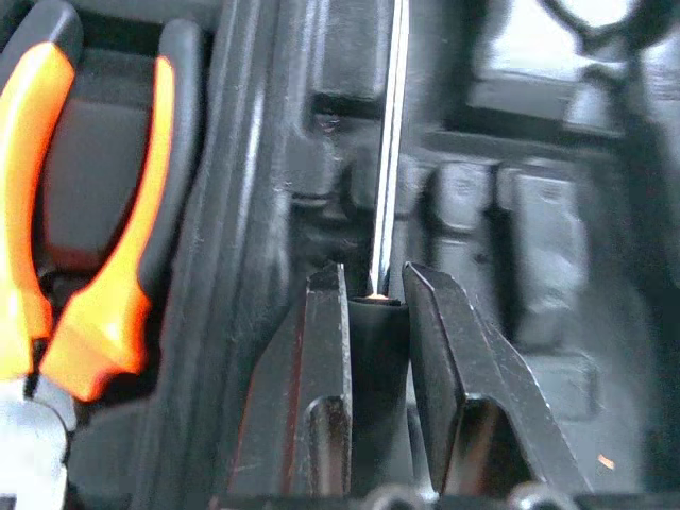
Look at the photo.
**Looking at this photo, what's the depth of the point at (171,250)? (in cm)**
9.6 cm.

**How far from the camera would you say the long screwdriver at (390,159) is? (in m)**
Its depth is about 0.109 m.

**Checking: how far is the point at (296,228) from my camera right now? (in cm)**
It's about 10.6 cm away.

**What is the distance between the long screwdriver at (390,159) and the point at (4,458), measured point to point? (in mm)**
The distance is about 111 mm.

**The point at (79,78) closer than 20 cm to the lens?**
Yes.

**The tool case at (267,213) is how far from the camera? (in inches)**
The tool case at (267,213) sits about 4.0 in away.

